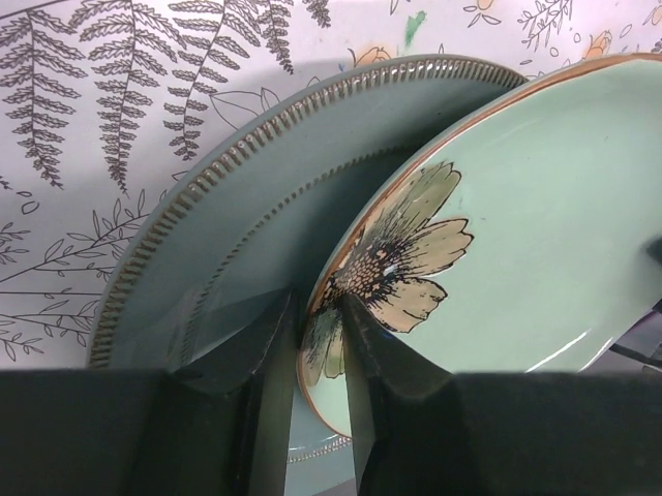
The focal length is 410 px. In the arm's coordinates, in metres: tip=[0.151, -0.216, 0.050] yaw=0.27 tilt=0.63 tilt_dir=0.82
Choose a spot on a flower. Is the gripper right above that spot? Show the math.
Flower: at (398, 248)
Going straight down, the gripper lands at: (319, 300)
Gap right in the picture ~ 0.030 m
Gap up in the picture ~ 0.017 m
Picture right, in the arm's axes = (cos(yaw), sin(yaw)) = (cos(0.27), sin(0.27)) = (0.964, 0.267)
Picture up, in the arm's axes = (-sin(yaw), cos(yaw)) = (-0.267, 0.964)
Move = gap right * picture right + gap up * picture up = 0.030 * (0.964, 0.267) + 0.017 * (-0.267, 0.964) = (0.024, 0.024) m
Goal = tip + move = (0.151, -0.216) + (0.024, 0.024) = (0.175, -0.192) m
Distance to move = sqrt(0.024**2 + 0.024**2) = 0.034 m
Lined up (within 0.02 m)? 0.034 >= 0.02, so no
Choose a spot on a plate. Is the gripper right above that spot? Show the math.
Plate: at (520, 221)
Going straight down, the gripper lands at: (319, 300)
Gap right in the picture ~ 0.084 m
Gap up in the picture ~ 0.018 m
Picture right, in the arm's axes = (cos(yaw), sin(yaw)) = (cos(0.27), sin(0.27)) = (0.964, 0.267)
Picture up, in the arm's axes = (-sin(yaw), cos(yaw)) = (-0.267, 0.964)
Move = gap right * picture right + gap up * picture up = 0.084 * (0.964, 0.267) + 0.018 * (-0.267, 0.964) = (0.076, 0.040) m
Goal = tip + move = (0.151, -0.216) + (0.076, 0.040) = (0.227, -0.176) m
Distance to move = sqrt(0.076**2 + 0.040**2) = 0.086 m
Lined up (within 0.02 m)? 0.086 >= 0.02, so no
